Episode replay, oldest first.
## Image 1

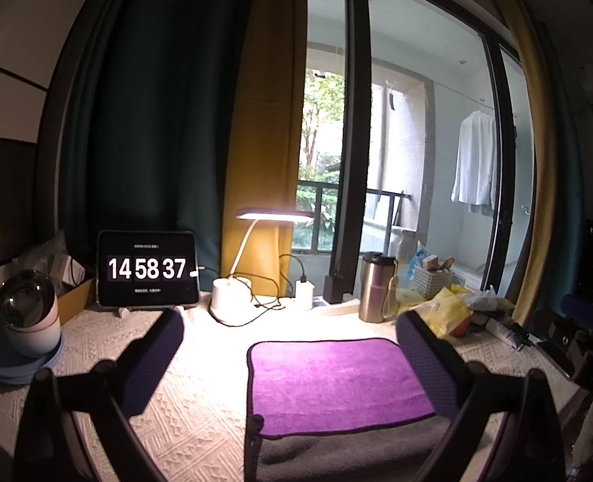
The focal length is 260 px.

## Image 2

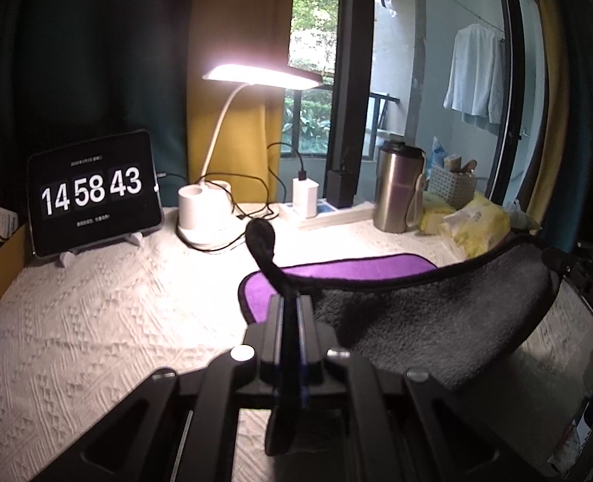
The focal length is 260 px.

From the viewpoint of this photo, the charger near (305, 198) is 42.3 cm away.
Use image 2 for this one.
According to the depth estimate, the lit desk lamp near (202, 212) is 38.8 cm from the camera.
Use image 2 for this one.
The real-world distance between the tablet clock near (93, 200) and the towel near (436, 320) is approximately 46.7 cm.
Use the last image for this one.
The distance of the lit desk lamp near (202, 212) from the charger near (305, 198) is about 17.2 cm.
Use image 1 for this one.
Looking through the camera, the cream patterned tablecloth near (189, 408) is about 26.9 cm away.
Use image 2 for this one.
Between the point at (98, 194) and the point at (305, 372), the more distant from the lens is the point at (98, 194).
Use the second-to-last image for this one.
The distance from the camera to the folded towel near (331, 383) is 35.9 cm.
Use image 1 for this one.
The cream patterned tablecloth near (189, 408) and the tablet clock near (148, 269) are 35.7 cm apart.
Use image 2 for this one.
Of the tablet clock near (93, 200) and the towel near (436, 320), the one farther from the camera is the tablet clock.
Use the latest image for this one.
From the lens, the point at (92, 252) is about 31.8 cm away.
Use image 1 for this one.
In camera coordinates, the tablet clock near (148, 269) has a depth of 51.7 cm.
